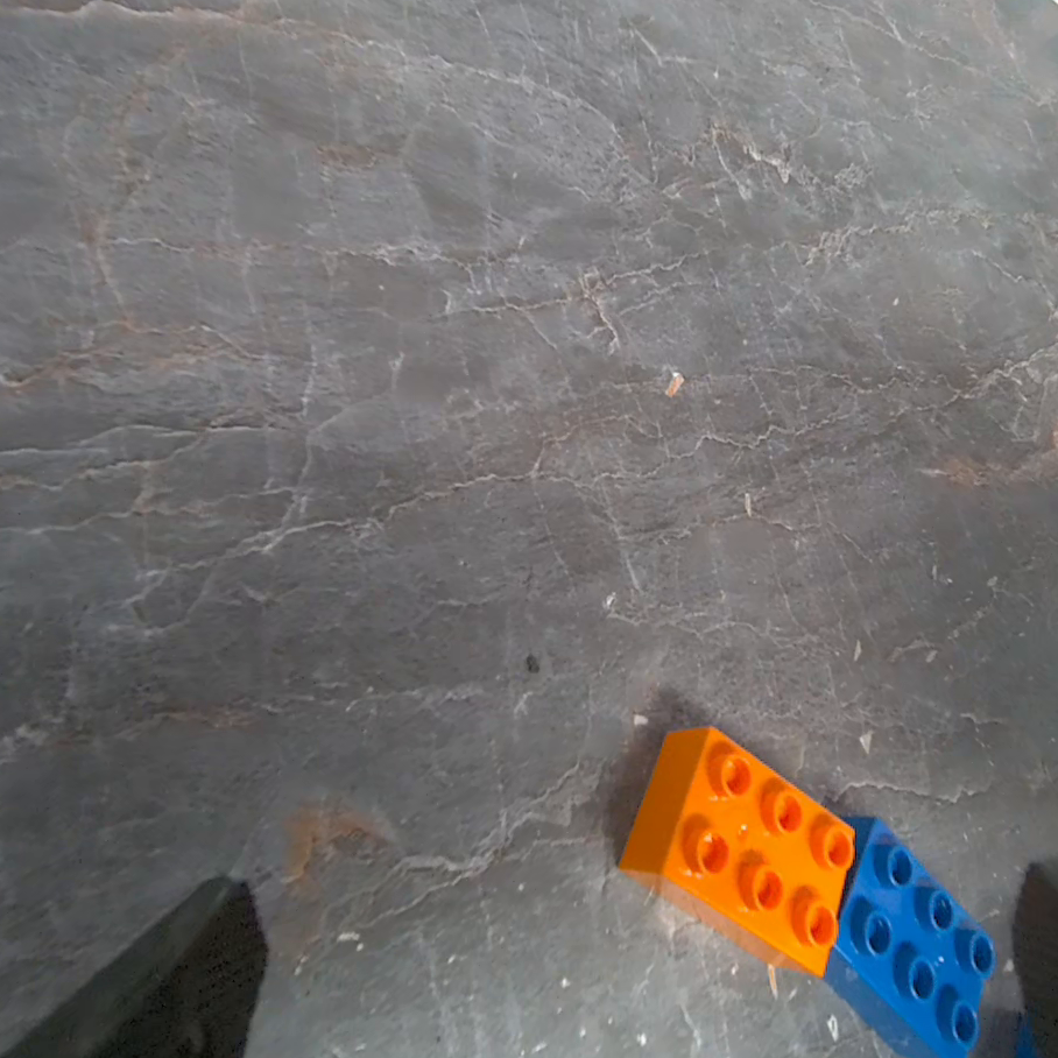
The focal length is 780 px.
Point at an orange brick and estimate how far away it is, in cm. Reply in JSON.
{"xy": [738, 846], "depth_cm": 17.2}
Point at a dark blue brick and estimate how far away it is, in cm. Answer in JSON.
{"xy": [916, 958], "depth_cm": 18.4}
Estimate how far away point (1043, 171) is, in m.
0.407
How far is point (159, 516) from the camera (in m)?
0.150
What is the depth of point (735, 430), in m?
0.236
